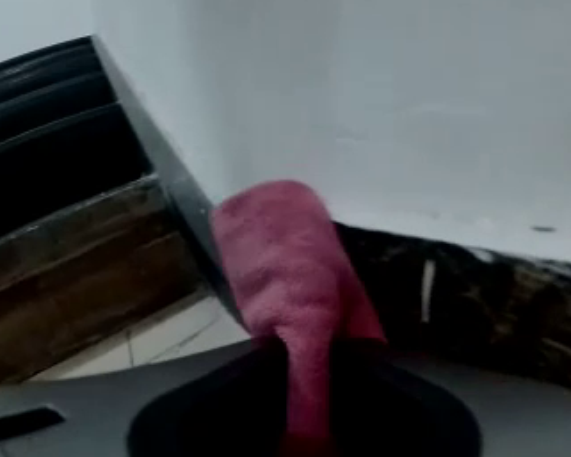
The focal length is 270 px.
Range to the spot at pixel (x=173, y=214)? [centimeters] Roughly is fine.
Somewhere near 31 cm.

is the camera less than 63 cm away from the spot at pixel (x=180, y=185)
yep

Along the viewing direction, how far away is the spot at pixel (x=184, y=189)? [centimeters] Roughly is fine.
Maybe 28 cm.

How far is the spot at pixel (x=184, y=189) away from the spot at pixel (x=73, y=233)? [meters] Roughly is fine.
Roughly 0.14 m.

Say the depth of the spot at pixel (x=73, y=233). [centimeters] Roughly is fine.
Estimated at 26 cm.

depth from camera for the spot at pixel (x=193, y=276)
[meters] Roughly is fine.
Approximately 0.34 m.

